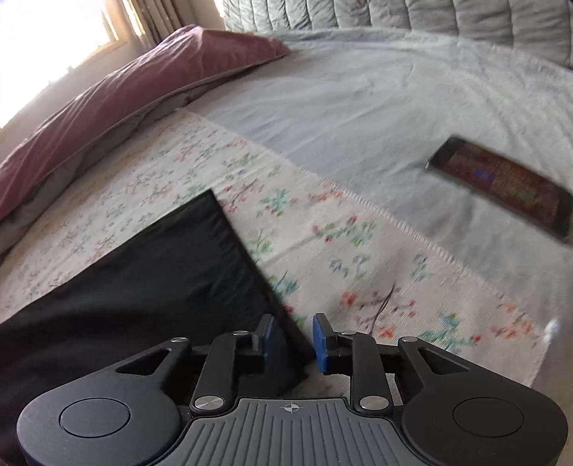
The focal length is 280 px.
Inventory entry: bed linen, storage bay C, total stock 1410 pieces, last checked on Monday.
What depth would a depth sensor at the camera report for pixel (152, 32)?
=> Depth: 159.9 cm.
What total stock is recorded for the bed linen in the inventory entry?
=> 1410 pieces
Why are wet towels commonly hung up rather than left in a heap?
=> Hanging them lets air circulate so that they dry faster and do not develop a musty smell.
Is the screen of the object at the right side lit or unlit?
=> Unlit
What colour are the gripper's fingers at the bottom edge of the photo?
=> Black
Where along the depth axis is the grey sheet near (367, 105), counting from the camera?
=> 37.1 cm or so.
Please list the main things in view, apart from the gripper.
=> Phone, dark cloth, floral bedsheet, maroon fabric
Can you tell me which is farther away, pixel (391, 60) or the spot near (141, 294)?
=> Pixel (391, 60) is deeper.
